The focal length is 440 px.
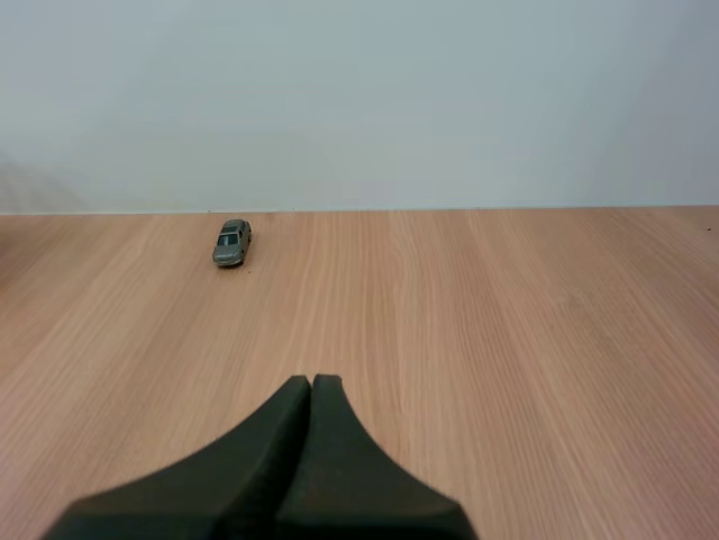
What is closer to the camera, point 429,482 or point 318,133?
point 429,482

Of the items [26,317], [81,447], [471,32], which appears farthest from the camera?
[471,32]

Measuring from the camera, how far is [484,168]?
0.461 m

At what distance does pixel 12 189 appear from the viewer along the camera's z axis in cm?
48.2

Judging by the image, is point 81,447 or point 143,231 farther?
point 143,231

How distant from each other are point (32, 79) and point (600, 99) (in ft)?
1.797

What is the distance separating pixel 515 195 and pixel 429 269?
0.537ft

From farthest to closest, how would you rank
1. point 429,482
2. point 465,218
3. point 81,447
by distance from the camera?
point 465,218 > point 81,447 > point 429,482

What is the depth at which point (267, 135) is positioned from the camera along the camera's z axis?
443 millimetres

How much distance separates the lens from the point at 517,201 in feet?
1.592

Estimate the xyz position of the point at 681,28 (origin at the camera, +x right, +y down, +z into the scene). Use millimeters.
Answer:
(281, -216, 381)

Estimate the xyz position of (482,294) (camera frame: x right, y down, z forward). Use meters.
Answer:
(0.099, 0.016, 0.359)

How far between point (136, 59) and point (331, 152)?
200 millimetres

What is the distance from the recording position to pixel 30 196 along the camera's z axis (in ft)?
1.596

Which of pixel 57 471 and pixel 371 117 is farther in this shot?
pixel 371 117

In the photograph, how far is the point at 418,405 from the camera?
26.9cm

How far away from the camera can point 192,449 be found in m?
0.247

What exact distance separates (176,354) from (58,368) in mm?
80

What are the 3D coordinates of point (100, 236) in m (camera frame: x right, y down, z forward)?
(-0.275, -0.040, 0.455)

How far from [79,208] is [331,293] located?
0.338 metres

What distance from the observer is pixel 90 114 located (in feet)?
1.417

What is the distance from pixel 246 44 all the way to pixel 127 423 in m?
0.330

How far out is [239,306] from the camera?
0.354 m
